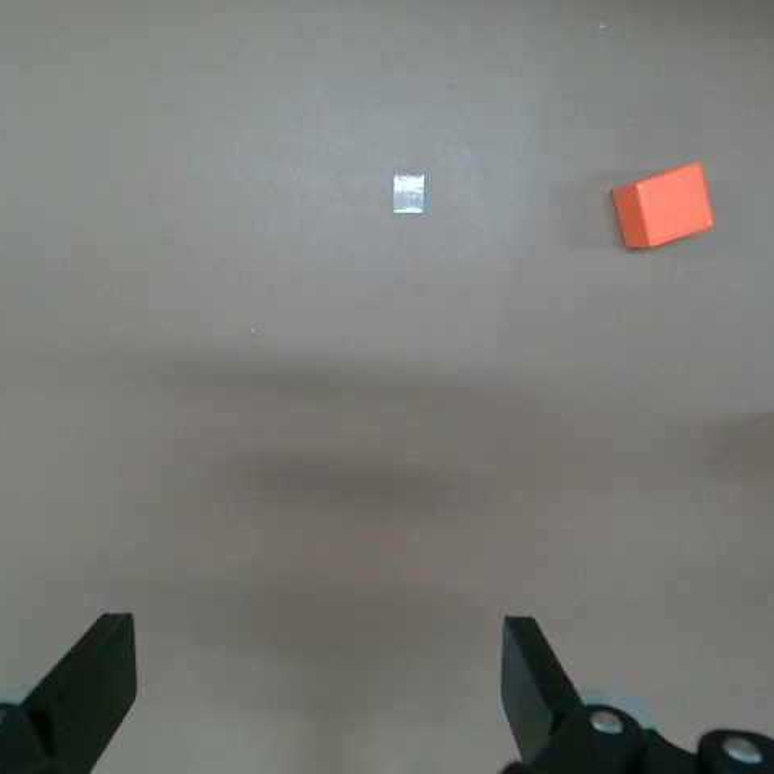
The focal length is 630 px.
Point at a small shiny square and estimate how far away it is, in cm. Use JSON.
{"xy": [410, 186], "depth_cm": 50.3}
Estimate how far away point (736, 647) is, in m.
0.597
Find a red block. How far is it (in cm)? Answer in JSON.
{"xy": [661, 208], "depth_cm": 46.0}
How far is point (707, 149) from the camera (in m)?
0.492
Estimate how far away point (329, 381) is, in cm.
54.3
